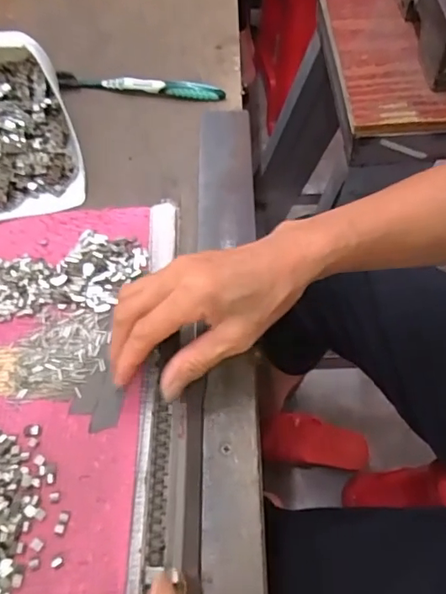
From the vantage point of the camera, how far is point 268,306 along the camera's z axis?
0.333 meters

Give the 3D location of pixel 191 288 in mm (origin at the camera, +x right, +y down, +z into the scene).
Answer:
(-19, -7, 317)

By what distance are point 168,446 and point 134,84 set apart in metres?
0.369

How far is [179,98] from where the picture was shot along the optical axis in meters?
0.534

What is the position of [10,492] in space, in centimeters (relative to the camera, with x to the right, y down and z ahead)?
(-13.1, 11.8, 34.7)

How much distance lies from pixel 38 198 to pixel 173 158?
0.128m

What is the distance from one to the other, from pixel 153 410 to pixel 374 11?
1.942 ft

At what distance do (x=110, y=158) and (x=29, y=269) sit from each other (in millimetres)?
137

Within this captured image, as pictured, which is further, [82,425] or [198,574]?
[82,425]

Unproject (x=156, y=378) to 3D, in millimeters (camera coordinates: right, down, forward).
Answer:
(-45, 54, 375)

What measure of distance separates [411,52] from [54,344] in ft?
1.673

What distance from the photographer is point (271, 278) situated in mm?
331

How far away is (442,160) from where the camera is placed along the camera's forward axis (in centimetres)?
59.5

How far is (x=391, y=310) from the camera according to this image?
604 millimetres

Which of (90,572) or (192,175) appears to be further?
(192,175)

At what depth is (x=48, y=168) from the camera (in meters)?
0.471

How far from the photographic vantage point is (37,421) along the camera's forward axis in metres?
0.372

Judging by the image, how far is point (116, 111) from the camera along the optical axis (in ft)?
1.753

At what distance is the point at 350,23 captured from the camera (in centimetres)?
63.7

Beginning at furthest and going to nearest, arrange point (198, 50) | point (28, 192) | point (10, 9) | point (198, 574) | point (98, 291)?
point (10, 9), point (198, 50), point (28, 192), point (98, 291), point (198, 574)

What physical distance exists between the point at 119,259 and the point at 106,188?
9.1 cm

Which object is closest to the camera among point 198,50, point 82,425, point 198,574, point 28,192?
point 198,574

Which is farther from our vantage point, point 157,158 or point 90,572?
point 157,158
